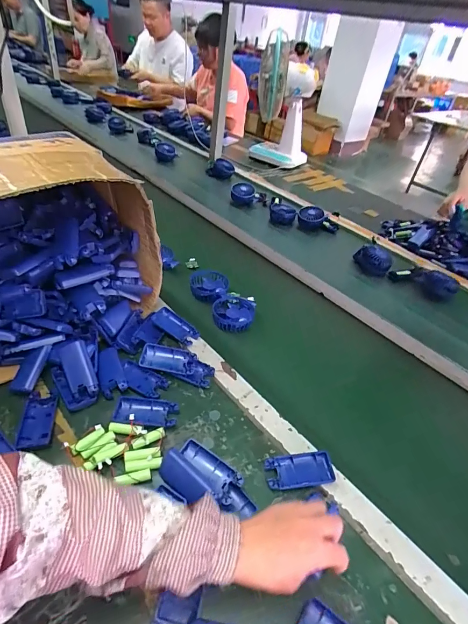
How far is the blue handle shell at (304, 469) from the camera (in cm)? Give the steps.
Edges: (266, 480), (333, 470)
Physical span: about 9.7 cm
Span in the image = sqrt((333 - 266)^2 + (480 - 470)^2) = 68 px
Focal length: about 350 px
Distance from the camera = focal length * physical span / span in the image = 350 * 9.7 / 68 = 49.9 cm
